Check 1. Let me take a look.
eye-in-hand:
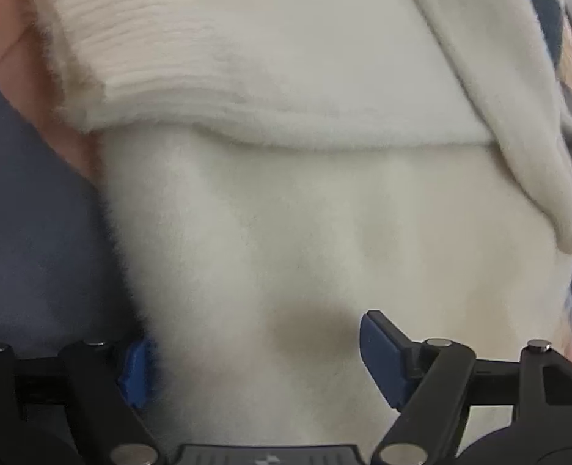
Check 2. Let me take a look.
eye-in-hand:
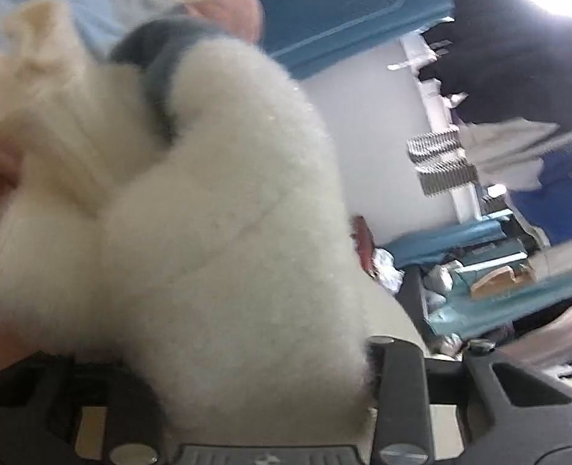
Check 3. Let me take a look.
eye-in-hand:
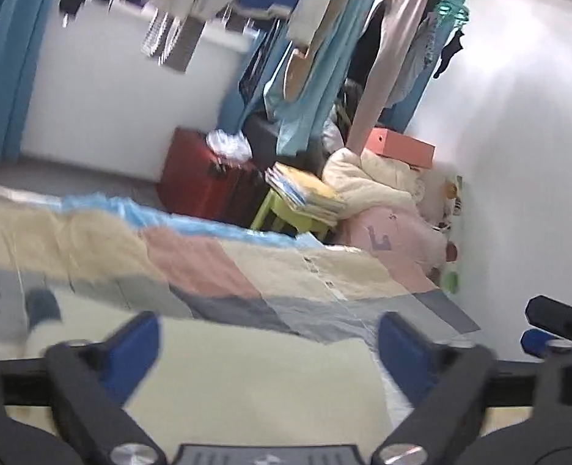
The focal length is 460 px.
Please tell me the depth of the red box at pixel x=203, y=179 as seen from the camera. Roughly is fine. about 84 inches
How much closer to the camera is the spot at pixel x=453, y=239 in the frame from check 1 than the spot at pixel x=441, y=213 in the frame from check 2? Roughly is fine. 91 inches
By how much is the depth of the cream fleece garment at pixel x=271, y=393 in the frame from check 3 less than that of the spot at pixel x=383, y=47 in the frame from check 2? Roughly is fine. 65 inches
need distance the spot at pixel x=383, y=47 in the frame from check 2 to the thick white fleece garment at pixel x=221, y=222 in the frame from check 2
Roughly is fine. about 90 inches
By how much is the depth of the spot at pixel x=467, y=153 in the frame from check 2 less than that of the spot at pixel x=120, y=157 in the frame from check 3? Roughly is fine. 26 inches
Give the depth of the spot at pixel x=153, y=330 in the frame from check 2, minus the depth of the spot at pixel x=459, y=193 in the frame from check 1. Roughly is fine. -7 inches
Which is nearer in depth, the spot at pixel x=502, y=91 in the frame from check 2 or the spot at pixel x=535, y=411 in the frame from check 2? the spot at pixel x=535, y=411 in the frame from check 2
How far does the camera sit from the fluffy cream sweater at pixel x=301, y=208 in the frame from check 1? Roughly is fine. about 7 inches
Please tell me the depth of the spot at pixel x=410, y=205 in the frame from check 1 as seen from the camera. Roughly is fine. about 9 inches
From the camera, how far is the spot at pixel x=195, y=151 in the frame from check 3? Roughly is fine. about 88 inches
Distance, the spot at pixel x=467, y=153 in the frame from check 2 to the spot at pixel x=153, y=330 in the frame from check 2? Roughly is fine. about 72 inches
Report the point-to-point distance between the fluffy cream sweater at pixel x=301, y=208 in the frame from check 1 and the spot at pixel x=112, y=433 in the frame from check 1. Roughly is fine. about 5 inches
